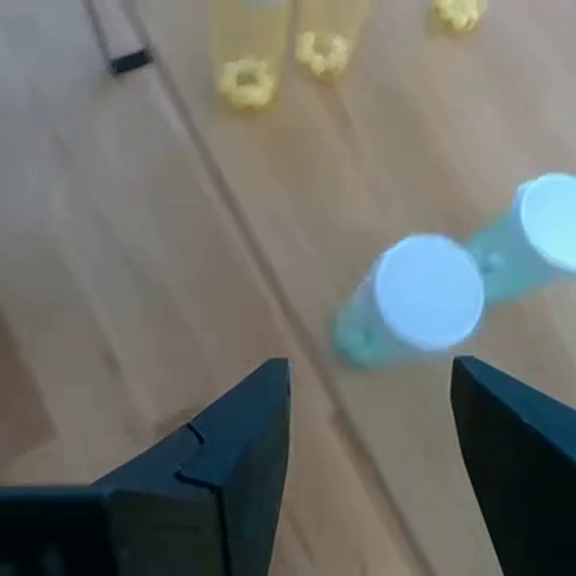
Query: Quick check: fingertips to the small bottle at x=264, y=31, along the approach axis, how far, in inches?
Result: 3.5 in
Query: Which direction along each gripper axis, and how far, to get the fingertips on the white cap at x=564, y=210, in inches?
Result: right 1.9 in, then up 1.1 in, then forward 1.4 in
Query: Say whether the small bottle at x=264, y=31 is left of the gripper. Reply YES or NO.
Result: YES
